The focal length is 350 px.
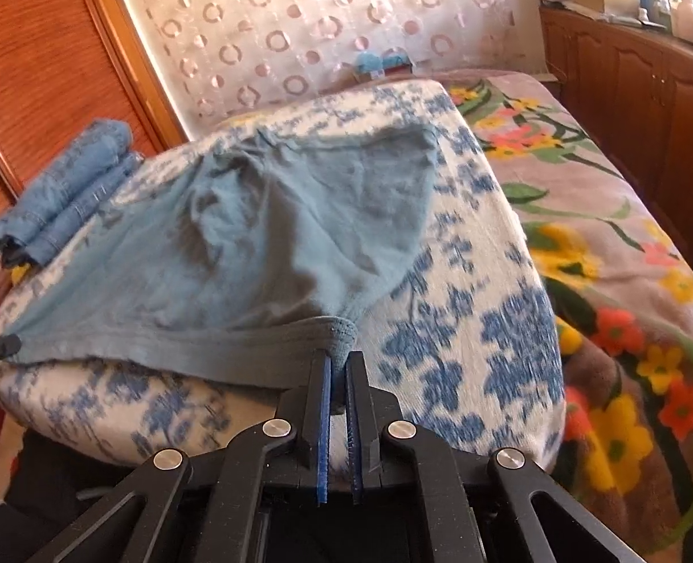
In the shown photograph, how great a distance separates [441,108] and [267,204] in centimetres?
23.4

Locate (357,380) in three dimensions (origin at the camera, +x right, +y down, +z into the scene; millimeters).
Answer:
(3, 30, 105)

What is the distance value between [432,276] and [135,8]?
2672 mm

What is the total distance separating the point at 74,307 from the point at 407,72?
6.371 feet

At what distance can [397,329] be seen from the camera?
0.17m

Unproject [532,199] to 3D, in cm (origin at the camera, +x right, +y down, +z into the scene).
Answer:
(36.5, -15.7, 60.4)

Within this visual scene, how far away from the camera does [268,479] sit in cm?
6.8

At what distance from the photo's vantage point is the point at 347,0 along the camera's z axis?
154.1cm

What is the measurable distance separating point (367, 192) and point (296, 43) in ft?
6.71

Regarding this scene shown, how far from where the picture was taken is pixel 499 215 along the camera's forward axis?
20.8 centimetres

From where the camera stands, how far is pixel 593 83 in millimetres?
1178

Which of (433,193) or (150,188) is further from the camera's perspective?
(150,188)

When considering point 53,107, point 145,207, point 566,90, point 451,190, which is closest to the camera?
point 451,190

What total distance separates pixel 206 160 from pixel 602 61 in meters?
1.70

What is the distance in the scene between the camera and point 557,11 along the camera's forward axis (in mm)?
1193

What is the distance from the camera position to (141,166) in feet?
1.75

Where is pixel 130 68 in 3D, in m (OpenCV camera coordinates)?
(-0.920, -0.903, 1.081)

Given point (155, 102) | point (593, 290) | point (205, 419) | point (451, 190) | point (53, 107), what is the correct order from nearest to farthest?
point (205, 419) < point (451, 190) < point (593, 290) < point (53, 107) < point (155, 102)

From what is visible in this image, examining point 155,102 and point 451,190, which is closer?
point 451,190

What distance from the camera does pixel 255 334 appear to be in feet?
0.57

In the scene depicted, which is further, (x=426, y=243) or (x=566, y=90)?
(x=566, y=90)

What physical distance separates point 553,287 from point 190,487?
1.674 feet

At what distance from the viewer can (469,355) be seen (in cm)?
15.0
